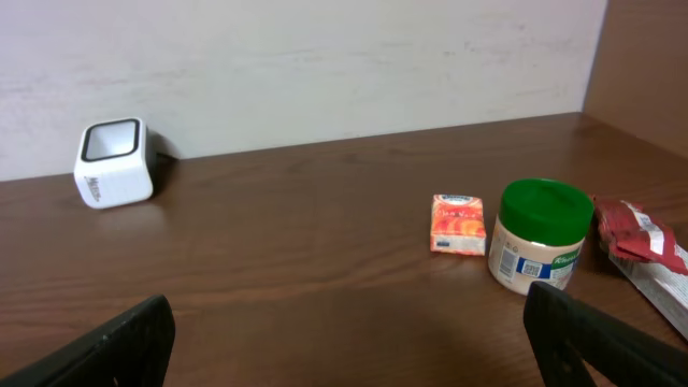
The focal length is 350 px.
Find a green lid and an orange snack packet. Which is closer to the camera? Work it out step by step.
Green lid: at (545, 210), depth: about 27.1 cm
Orange snack packet: at (457, 230), depth: about 34.2 cm
Depths: 27.1 < 34.2
Closer to the camera: green lid
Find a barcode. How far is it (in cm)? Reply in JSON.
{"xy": [510, 258], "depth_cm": 29.3}
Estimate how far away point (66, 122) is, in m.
0.54
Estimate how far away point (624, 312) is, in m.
0.28
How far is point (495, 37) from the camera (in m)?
0.56
